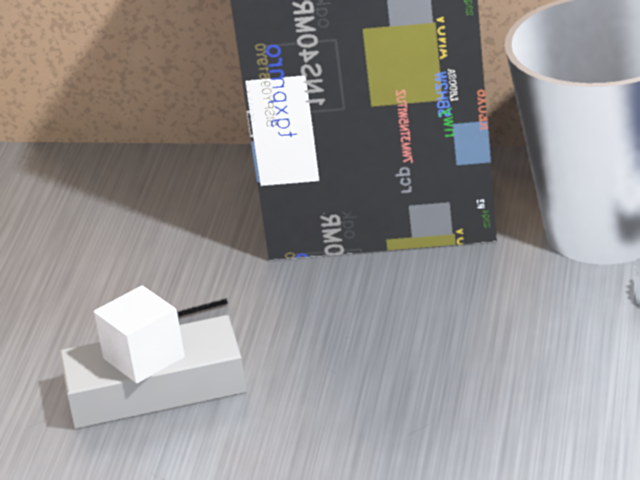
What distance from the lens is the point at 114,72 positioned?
42.41 inches

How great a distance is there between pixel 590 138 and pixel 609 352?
88 millimetres

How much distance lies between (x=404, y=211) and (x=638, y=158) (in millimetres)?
110

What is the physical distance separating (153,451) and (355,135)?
0.546ft

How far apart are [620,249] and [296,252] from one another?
143 millimetres

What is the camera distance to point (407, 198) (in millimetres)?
980

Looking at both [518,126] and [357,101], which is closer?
[357,101]

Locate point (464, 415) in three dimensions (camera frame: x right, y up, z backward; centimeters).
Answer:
(5.8, -7.0, -89.4)

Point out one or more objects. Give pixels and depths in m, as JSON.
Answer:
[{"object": "block", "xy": [139, 334], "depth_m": 0.894}]

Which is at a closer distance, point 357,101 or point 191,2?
point 357,101

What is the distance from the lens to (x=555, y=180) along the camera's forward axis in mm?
950

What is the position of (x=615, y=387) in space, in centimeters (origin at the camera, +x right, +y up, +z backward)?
(11.8, -5.9, -89.9)

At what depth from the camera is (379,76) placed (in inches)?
37.25

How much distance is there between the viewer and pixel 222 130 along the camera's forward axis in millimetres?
1084

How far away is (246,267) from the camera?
0.998 meters

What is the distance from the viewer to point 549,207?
0.967 m

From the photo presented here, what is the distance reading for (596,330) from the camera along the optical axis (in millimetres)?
931

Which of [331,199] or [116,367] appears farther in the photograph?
[331,199]
